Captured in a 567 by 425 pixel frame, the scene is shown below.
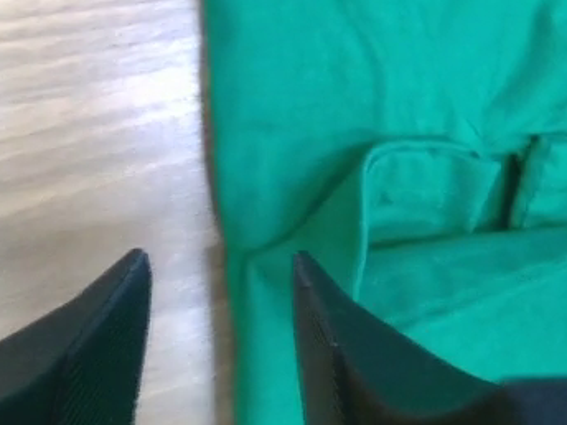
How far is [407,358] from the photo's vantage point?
0.286 feet

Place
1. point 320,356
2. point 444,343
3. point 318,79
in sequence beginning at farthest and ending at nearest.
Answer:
1. point 444,343
2. point 318,79
3. point 320,356

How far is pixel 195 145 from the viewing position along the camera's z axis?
206 mm

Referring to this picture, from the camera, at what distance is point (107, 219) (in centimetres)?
19.9

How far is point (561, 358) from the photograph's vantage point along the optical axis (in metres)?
0.275

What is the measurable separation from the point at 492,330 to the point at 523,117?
0.082 meters

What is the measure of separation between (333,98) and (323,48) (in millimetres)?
17

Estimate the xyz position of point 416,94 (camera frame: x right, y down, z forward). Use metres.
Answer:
(0.046, -0.041, 0.226)

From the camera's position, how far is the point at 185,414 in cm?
22.0

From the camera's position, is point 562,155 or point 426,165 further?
point 562,155

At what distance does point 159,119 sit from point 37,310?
7.0cm

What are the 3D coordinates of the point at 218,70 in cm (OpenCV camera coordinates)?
(-2.1, -4.5, 20.0)

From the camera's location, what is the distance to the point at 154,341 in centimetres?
21.1

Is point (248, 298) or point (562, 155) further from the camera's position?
point (562, 155)

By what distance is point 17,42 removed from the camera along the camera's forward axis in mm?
180

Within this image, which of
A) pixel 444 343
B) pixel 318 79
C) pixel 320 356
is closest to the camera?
pixel 320 356

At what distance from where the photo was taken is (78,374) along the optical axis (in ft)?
0.272

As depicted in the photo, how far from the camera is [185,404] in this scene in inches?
8.62

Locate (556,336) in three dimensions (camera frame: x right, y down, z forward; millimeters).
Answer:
(110, 50, 269)

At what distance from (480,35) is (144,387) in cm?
17.0

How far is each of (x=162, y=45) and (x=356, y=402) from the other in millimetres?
154

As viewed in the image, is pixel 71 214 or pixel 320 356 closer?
pixel 320 356

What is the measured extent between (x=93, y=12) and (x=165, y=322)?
10.0 cm
